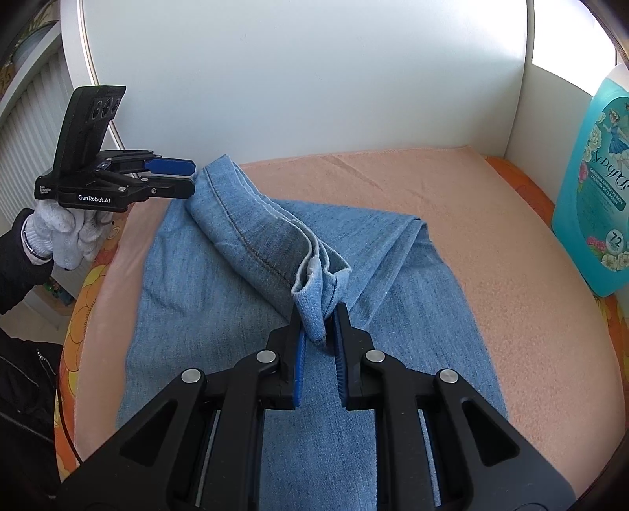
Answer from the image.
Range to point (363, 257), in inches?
5.9 inches.
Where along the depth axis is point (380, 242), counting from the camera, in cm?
15.7 centimetres.
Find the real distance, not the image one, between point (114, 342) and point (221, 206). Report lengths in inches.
5.6 inches.
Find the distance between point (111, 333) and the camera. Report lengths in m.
0.135 metres.
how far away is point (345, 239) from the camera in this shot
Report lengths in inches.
6.3 inches.
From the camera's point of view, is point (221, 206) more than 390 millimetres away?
No.
